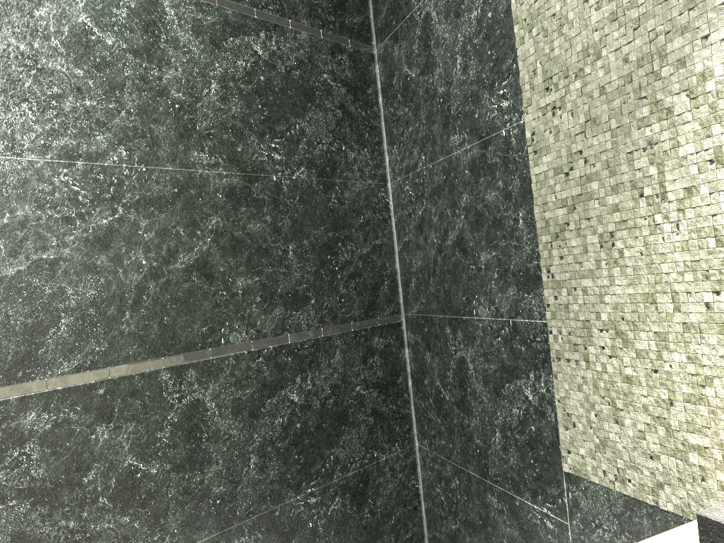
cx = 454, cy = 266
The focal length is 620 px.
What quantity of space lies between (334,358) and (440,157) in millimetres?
829

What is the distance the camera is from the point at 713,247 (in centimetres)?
116

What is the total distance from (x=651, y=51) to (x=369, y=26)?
5.35 ft

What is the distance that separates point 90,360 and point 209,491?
53 cm

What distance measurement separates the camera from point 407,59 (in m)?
2.32

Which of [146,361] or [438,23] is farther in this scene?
[438,23]

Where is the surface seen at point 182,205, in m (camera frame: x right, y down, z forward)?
(-0.81, -0.18, 1.85)

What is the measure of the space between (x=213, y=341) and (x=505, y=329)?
0.90 metres

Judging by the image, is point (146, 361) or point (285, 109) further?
point (285, 109)

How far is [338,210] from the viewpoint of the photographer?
7.72ft

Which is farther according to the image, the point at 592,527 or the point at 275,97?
the point at 275,97

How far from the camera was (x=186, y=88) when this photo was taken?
1.89m

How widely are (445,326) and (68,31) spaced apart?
4.69 ft

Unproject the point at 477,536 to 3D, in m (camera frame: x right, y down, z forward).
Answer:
(0.08, 0.94, 2.17)

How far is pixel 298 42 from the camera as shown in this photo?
2264 mm

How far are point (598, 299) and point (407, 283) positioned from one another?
1.19 m

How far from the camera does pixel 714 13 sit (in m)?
1.11

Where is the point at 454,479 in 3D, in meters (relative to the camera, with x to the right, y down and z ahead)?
(0.00, 0.79, 2.29)

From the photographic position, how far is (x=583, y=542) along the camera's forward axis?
161 cm

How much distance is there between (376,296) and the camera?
2479mm

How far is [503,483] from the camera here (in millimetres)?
1965

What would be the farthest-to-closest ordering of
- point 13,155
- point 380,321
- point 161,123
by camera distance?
point 380,321, point 161,123, point 13,155

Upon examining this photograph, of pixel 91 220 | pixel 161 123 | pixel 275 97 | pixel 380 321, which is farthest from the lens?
pixel 380 321
